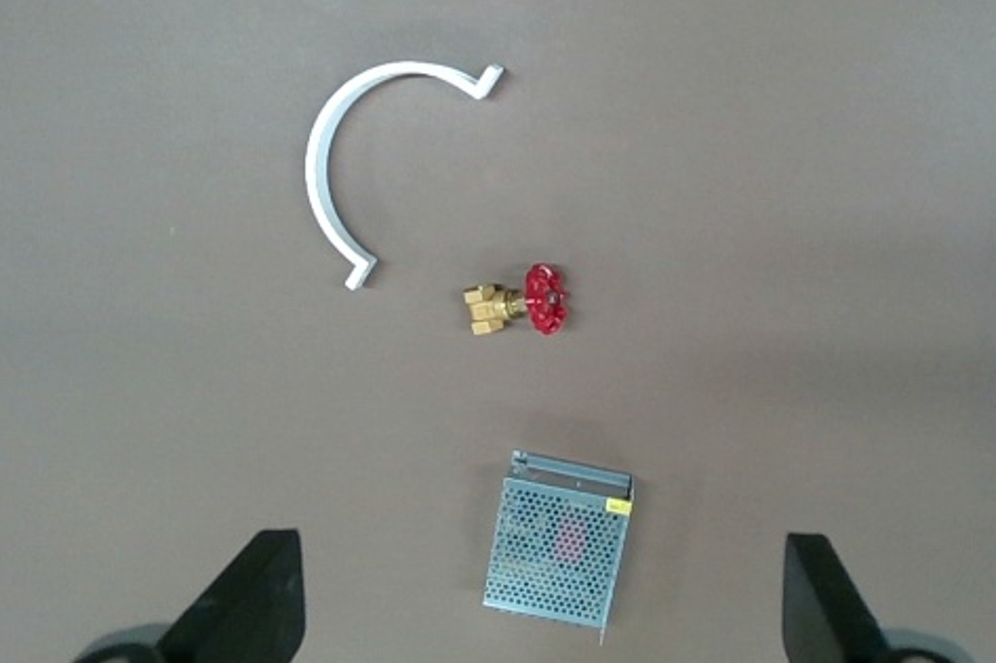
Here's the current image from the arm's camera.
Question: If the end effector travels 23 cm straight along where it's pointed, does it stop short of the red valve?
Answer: yep

